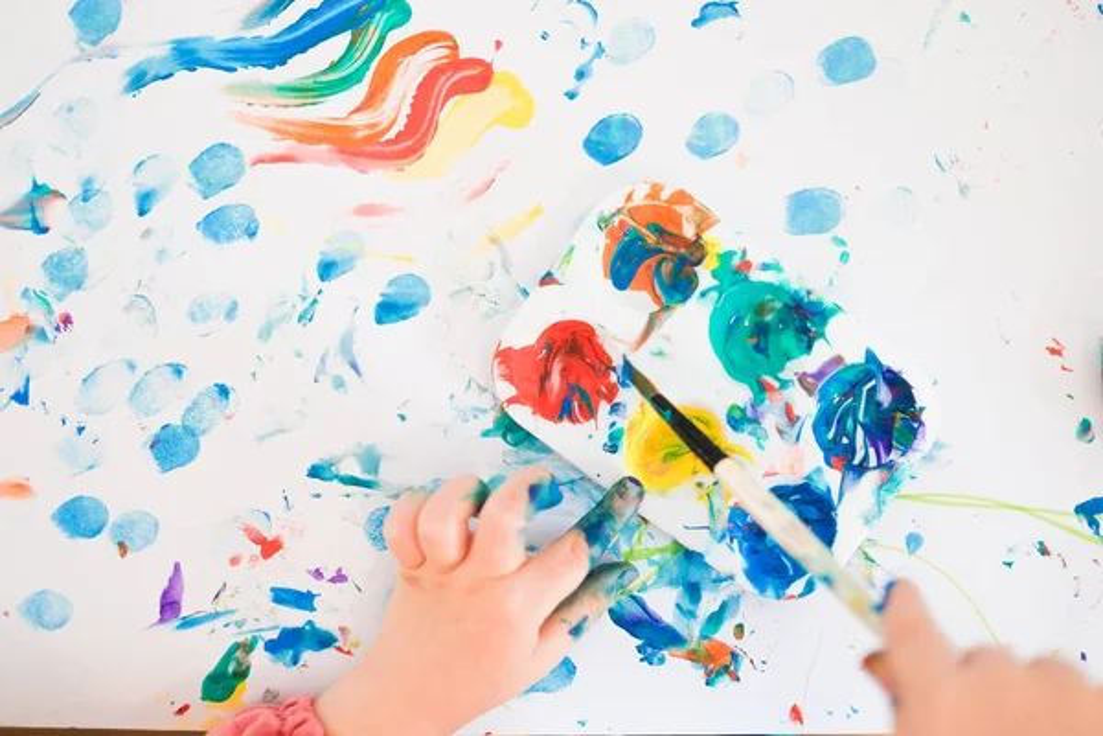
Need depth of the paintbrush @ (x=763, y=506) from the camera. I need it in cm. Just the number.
45.3
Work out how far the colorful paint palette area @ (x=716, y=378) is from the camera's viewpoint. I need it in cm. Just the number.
51.0
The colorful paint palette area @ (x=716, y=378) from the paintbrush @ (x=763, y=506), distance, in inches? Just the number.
2.8
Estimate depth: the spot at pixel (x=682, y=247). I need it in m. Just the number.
0.515
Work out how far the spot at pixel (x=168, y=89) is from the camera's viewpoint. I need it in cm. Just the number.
52.6
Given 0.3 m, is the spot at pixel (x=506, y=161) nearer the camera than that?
nope
